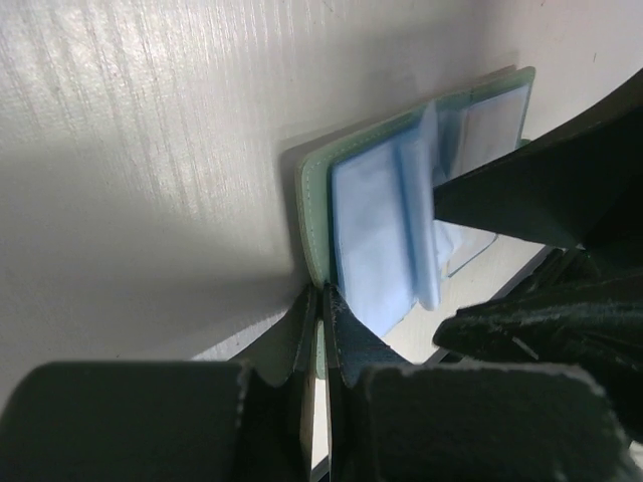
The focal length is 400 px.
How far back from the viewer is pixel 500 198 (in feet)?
0.541

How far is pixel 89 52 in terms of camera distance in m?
0.074

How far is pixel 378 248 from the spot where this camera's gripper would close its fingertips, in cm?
3.1

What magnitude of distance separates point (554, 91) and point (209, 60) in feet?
0.826

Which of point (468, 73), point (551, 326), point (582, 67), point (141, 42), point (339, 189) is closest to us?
point (141, 42)

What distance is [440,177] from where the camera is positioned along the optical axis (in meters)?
0.180

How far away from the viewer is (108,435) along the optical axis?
0.030 meters

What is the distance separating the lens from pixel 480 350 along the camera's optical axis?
0.119 metres

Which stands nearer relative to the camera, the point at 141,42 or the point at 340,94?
the point at 141,42

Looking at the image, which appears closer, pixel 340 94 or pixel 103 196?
pixel 103 196

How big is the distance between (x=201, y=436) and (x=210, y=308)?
93mm

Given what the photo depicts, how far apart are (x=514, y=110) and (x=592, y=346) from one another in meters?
0.155

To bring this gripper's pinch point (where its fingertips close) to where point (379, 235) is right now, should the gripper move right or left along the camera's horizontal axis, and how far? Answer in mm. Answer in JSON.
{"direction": "right", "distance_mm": 22}

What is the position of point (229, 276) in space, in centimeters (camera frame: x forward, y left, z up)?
(12.0, 3.0, -0.9)

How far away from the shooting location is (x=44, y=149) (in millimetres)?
75

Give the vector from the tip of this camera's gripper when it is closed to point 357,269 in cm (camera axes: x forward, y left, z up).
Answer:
(0.7, -1.3, 0.9)

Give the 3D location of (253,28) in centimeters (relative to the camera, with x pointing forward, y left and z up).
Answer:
(9.5, 1.8, 5.3)

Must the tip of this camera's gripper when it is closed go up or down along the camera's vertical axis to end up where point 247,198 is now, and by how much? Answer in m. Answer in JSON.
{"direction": "up", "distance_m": 0.031}

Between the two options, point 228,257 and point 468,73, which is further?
point 468,73

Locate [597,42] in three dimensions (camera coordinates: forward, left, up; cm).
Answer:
(28.2, -19.3, 14.8)

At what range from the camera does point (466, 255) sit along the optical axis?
9.98 inches

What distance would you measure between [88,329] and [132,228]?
0.028m

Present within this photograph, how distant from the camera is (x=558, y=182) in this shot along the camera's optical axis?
15.5 cm

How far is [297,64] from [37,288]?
0.084 meters

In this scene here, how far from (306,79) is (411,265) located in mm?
104

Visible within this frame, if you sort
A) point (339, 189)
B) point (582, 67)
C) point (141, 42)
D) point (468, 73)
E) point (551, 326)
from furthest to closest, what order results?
1. point (582, 67)
2. point (468, 73)
3. point (339, 189)
4. point (551, 326)
5. point (141, 42)

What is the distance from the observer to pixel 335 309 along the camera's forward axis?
0.114 meters
